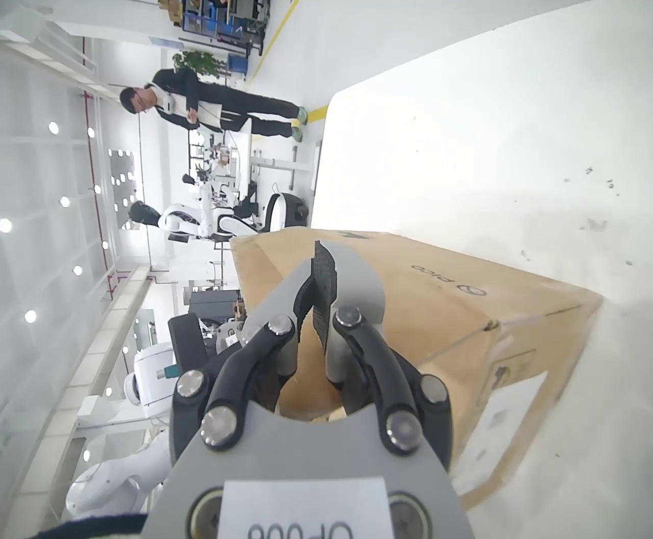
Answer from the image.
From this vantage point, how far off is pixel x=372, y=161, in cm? 47.8 cm
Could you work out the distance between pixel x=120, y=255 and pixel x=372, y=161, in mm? 7217 mm
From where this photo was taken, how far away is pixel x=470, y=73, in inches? 11.0 in
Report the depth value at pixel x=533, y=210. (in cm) 22.8 cm
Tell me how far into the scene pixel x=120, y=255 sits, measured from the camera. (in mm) 5823 mm
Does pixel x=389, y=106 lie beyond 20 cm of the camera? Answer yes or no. yes
